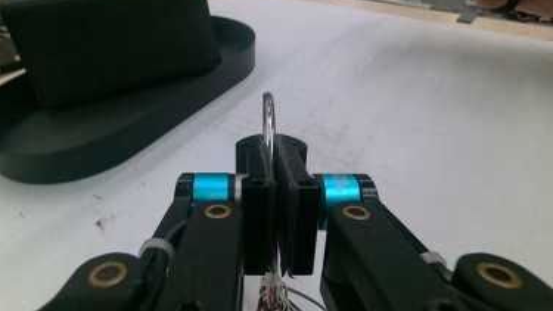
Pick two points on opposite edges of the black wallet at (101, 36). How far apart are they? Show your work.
Real size ≈ 18.4 cm
Opposite edges: (21, 56), (209, 11)
Size in the image = √((209 - 21)² + (56 - 11)²) = 193 px
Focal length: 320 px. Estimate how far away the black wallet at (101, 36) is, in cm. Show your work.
Distance from the camera = focal length · real size / size in the image = 320 · 18.4 / 193 = 30.5 cm
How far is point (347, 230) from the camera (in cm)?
6.7
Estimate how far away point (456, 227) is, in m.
0.20
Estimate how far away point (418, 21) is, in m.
0.45
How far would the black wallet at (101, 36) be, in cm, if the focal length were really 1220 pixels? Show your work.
Distance from the camera = focal length · real size / size in the image = 1220 · 18.4 / 193 = 116.3 cm
